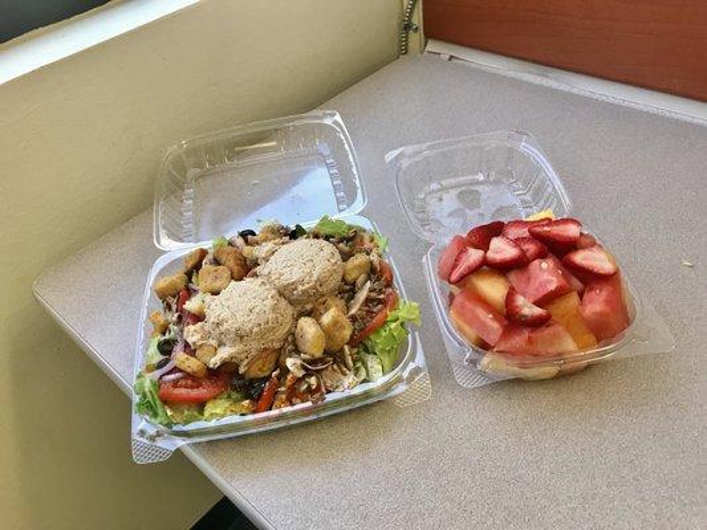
- the fruit cup seen at (516,264) depth estimate: 29.0 in
- d(the shredded lettuce seen at (393,334), the fruit cup seen at (516,264)): 4.3 in
- the plastic salad container seen at (250,199) vs the tomato slice seen at (192,388) farther: the plastic salad container
- Distance (the cantaloupe chunk seen at (572,319), the plastic salad container seen at (250,199)): 14.2 in
- depth of the cantaloupe chunk seen at (572,319): 28.1 in
